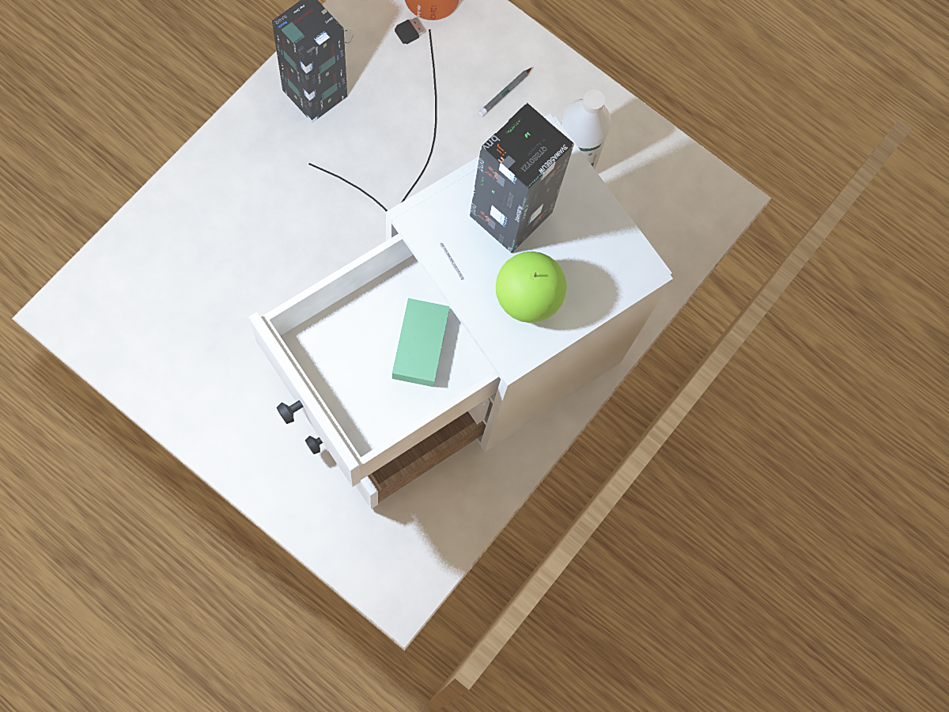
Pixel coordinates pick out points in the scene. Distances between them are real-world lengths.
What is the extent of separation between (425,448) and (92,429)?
94.0 cm

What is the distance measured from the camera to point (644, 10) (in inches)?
114.09

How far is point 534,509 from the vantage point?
8.450 feet

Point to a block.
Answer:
(420, 342)

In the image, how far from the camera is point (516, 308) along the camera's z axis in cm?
153.0

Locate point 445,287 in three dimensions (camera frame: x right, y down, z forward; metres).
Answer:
(-0.034, -0.082, 1.591)

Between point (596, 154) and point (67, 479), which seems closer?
point (596, 154)

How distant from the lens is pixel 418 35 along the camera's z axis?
6.843 feet

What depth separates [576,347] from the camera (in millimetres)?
1625

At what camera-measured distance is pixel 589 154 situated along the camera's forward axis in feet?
6.380

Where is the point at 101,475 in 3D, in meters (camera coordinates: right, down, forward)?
(-0.709, 0.228, 2.539)

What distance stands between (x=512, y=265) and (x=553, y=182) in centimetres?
10.6

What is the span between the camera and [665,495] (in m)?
2.600

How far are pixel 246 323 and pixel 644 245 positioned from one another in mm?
634

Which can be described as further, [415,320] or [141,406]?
[141,406]

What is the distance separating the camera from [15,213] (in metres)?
2.674

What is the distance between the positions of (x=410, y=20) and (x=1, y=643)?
1345 millimetres

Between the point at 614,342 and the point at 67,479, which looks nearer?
the point at 614,342
